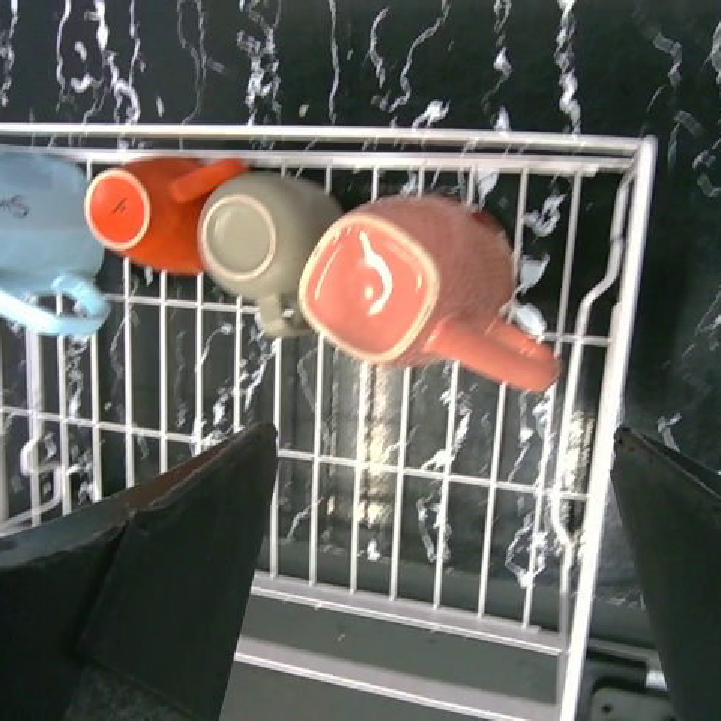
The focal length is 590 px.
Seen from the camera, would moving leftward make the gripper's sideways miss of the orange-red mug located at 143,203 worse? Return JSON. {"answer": "no"}
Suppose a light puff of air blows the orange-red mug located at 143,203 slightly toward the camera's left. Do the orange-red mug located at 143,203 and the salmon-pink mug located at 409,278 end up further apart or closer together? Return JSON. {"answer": "further apart"}
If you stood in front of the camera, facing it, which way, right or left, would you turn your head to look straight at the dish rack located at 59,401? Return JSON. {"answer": "right"}
